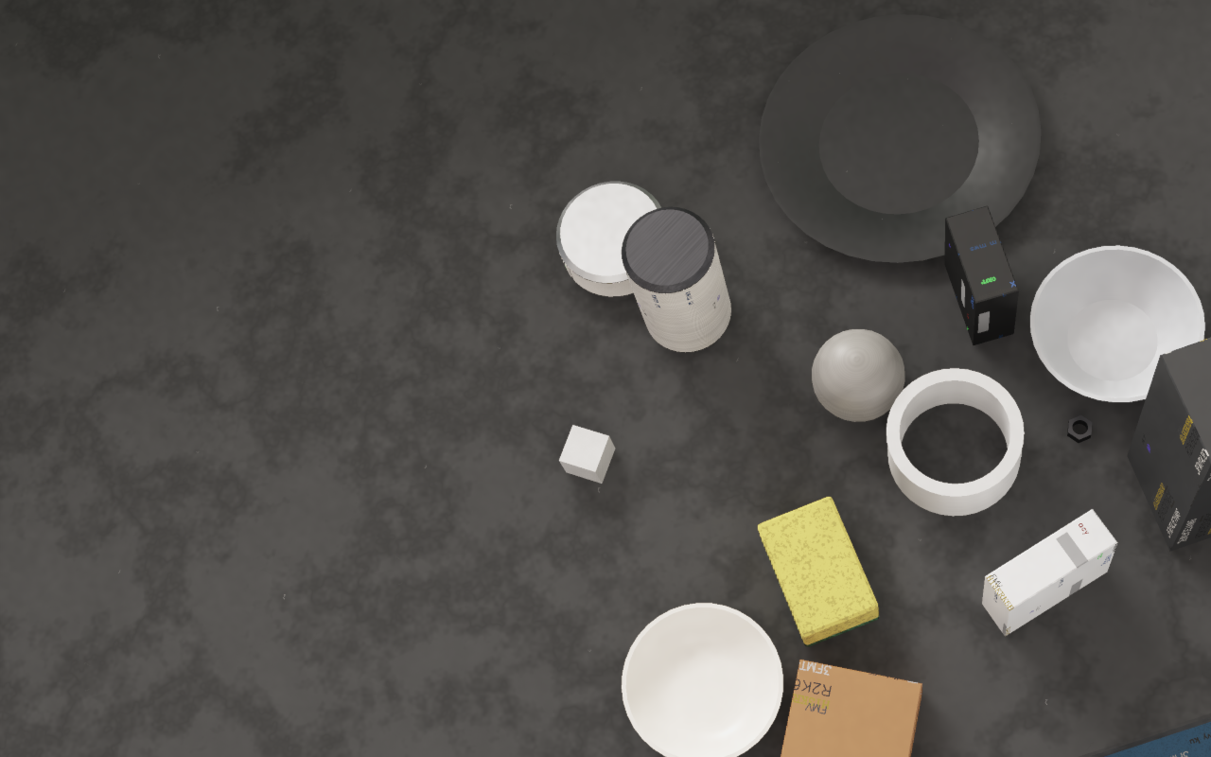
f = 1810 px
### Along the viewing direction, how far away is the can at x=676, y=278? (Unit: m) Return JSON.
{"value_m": 1.3}

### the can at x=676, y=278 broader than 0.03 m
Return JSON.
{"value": true}

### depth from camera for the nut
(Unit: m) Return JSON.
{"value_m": 1.3}

